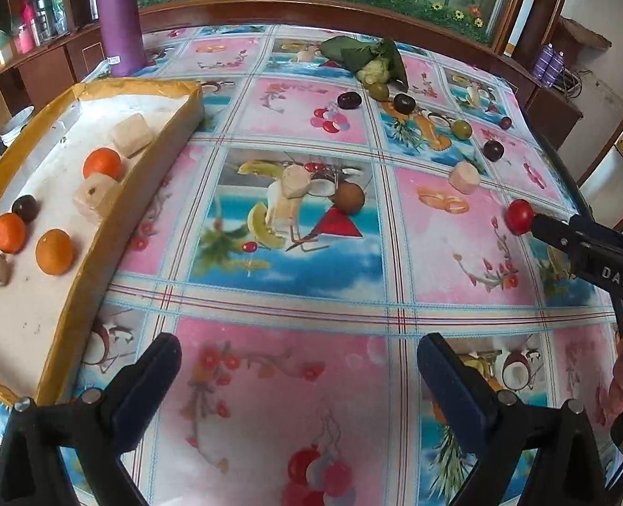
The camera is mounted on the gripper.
| nearer of the point at (383, 420) and the point at (534, 304) | the point at (383, 420) |
| direct distance the point at (125, 208)–the point at (316, 256) | 130 mm |
| more distant: the point at (191, 427) or the point at (125, 208) | the point at (125, 208) |
| Distance (the point at (191, 427), the point at (383, 420)) | 104 mm |
